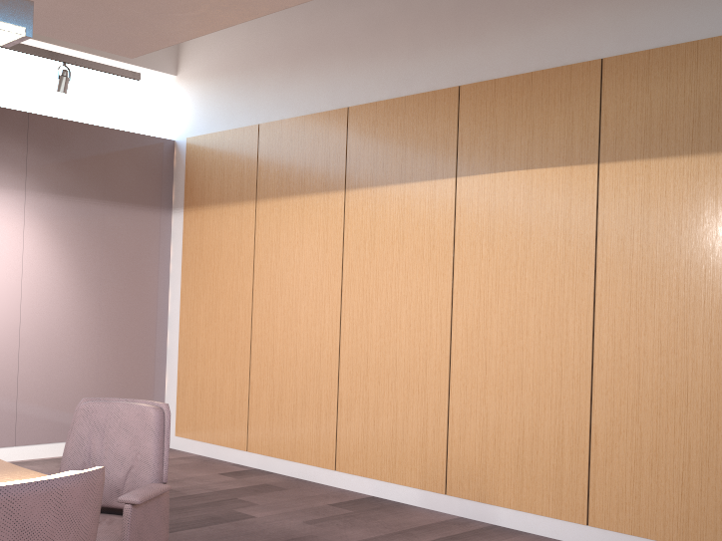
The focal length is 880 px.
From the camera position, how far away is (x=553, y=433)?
5.73 metres

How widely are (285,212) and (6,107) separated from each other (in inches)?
107

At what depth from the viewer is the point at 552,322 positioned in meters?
5.78

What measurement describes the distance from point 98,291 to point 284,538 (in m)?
3.66

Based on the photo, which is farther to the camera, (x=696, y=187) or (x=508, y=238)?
(x=508, y=238)

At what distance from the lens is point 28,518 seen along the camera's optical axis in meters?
2.16

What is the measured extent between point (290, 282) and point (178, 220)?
1769 mm

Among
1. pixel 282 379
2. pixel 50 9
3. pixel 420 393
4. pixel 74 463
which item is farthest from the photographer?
pixel 282 379

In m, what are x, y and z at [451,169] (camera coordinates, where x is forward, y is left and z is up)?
(6.40, -0.64, 0.72)

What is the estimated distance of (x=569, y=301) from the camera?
5712 millimetres

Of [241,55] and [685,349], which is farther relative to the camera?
[241,55]

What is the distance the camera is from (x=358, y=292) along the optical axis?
6.94 meters

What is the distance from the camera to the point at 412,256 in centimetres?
660

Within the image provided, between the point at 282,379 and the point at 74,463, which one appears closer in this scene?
the point at 74,463

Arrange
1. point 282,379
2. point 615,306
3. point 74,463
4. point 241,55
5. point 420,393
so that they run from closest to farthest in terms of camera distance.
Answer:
point 74,463 < point 615,306 < point 420,393 < point 282,379 < point 241,55

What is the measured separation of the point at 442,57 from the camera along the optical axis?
21.4ft

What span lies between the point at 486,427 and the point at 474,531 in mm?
705

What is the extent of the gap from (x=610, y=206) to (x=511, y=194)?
726 mm

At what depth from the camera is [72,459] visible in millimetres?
3968

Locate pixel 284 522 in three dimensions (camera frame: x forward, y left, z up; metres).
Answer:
(5.75, 0.50, -1.66)

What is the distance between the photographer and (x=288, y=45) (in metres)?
7.67

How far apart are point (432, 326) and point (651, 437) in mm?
1745

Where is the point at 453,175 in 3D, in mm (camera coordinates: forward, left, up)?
(6388, -654, 674)
